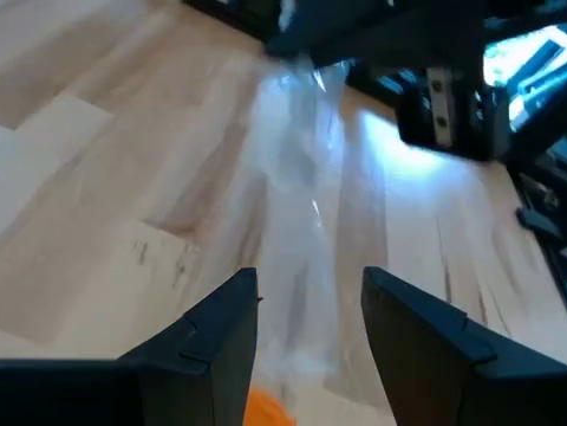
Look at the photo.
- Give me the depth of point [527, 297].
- ~332 millimetres
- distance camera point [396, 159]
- ~393 millimetres
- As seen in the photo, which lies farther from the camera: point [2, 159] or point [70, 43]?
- point [70, 43]
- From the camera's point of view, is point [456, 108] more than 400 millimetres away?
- no
